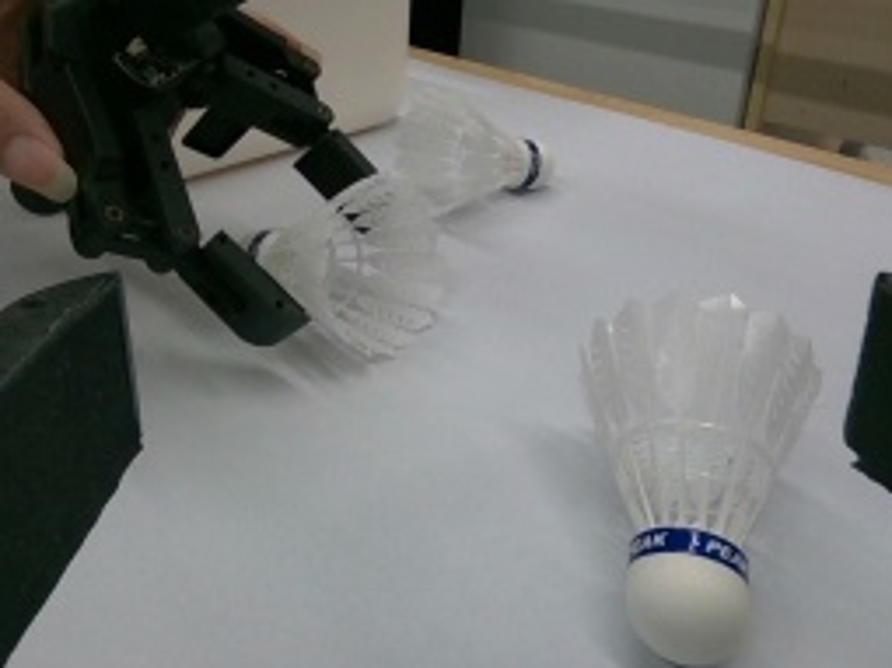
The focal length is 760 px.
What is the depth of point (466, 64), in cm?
65.7
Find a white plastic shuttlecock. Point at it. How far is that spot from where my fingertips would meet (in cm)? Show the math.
Where the fingertips would meet: at (481, 295), depth ~ 11.2 cm
White plastic shuttlecock: at (697, 365), depth ~ 18.5 cm
Forward = object depth - fingertip depth = 18.5 - 11.2 = 7.3 cm
Right of the fingertips ~ 5.9 cm
Down from the fingertips ~ 2.1 cm
Straight-line distance = sqrt(forward**2 + right**2 + down**2) = sqrt(7.3**2 + 5.9**2 + 2.1**2) = 9.6 cm
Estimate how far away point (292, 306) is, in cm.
24.2
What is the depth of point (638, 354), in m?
0.192
